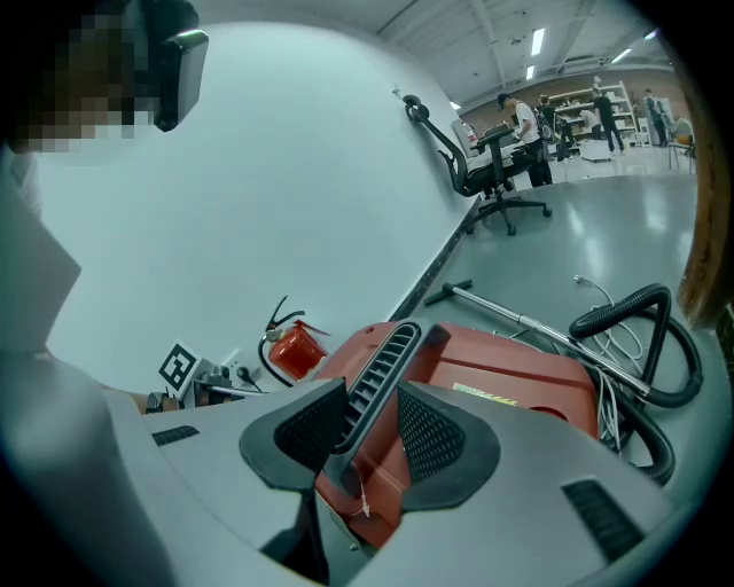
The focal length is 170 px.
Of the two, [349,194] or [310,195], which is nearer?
[310,195]

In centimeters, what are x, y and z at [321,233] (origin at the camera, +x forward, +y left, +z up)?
(59.0, 17.4, 21.7)

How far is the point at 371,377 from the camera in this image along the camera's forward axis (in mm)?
120

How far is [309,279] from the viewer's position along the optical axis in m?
0.565

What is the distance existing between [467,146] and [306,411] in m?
2.626

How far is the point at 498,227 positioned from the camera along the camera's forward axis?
42.80 inches

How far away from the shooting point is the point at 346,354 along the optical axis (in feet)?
0.621

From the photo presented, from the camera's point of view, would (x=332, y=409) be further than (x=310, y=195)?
No

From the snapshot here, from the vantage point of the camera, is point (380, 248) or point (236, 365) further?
point (380, 248)

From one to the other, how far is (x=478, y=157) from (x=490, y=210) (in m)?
0.429

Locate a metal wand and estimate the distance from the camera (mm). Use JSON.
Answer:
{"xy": [515, 315], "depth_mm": 456}

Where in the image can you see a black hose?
(660,342)

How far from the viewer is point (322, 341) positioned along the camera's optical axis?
590mm

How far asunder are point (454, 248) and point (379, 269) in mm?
770

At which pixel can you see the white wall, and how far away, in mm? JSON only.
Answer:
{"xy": [286, 171], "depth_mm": 497}

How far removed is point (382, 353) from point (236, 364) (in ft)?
1.670

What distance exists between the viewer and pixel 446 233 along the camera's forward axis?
45.05 inches

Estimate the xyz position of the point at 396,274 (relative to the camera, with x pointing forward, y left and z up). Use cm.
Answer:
(81.8, -12.5, 9.2)

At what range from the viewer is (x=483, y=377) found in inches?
4.23

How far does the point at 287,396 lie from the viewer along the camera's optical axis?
7.5 cm

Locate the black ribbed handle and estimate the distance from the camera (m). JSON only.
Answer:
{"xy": [383, 357], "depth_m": 0.129}
